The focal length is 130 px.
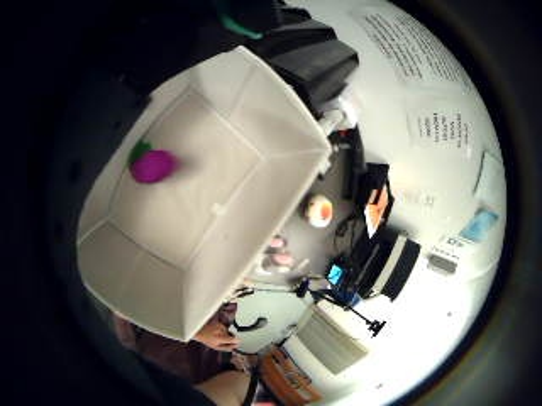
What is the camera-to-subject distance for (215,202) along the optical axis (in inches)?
10.90

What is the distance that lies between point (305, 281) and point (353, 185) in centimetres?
47.1

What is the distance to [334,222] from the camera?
20.28 inches

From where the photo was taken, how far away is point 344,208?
0.538 m

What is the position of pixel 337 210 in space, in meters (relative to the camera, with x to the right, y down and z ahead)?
(0.273, 0.066, 0.519)

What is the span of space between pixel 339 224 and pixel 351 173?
0.241 meters

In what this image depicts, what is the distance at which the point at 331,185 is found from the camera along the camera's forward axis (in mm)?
486

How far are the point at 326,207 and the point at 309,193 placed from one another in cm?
7.5

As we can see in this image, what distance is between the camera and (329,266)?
1.765 feet

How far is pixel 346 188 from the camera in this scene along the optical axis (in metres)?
0.530

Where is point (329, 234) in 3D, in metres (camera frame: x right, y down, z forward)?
(0.233, 0.166, 0.509)

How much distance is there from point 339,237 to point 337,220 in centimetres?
9.3

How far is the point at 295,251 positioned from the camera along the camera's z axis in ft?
1.411

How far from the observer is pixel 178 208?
9.38 inches

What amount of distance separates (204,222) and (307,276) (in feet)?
1.547

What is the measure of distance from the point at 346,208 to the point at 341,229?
0.097 m

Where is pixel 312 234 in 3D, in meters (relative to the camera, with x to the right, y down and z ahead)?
(0.142, 0.147, 0.462)

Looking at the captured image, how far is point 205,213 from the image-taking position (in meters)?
0.268
